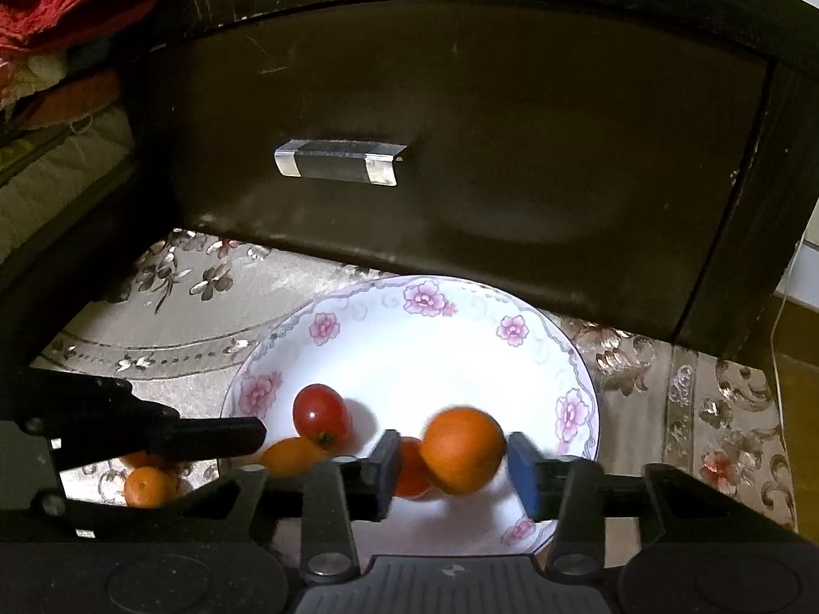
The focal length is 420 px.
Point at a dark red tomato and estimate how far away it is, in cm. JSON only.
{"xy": [322, 416], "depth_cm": 18.4}
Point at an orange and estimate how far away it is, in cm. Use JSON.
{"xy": [464, 444], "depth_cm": 12.5}
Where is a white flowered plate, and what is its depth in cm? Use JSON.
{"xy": [407, 350], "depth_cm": 23.8}
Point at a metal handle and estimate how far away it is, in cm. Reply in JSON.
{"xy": [350, 161], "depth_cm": 21.8}
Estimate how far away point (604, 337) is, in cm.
24.4
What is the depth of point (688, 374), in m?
0.226
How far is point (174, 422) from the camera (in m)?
0.129
